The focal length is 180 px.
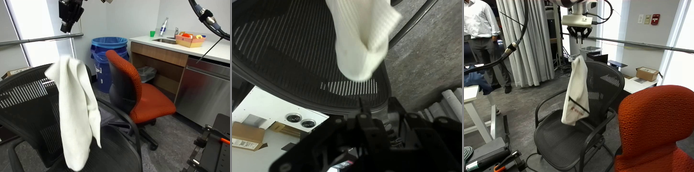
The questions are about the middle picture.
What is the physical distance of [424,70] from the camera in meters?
1.748

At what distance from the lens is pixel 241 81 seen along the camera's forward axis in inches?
59.29

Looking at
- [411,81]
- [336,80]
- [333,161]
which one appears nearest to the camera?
[333,161]

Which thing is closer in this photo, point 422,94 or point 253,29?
point 253,29

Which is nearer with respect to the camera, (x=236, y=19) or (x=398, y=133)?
(x=398, y=133)

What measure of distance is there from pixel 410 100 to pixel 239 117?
1.765 meters

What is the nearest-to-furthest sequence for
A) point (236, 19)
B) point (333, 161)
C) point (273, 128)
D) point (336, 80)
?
point (333, 161)
point (236, 19)
point (336, 80)
point (273, 128)

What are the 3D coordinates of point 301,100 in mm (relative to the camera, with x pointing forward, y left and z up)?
(471, 123, -38)

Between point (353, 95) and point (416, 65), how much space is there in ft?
4.319

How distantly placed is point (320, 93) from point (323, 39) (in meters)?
0.182

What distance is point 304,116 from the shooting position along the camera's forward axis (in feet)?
4.364

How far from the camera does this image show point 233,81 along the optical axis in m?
1.492

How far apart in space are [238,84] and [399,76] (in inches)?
59.08

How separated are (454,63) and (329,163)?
1.954m

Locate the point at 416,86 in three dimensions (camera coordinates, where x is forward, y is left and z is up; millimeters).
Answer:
(1926, -756, -4)

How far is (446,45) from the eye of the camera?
1551mm

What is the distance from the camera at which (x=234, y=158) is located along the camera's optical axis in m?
1.290

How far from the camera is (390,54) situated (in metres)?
1.556

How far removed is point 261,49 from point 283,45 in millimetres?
62

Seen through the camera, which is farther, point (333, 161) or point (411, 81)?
point (411, 81)

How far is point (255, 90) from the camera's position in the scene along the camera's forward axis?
1.065m

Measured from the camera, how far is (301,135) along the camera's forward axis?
154.9 centimetres

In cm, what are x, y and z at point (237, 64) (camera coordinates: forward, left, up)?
(38.3, 24.0, 4.8)
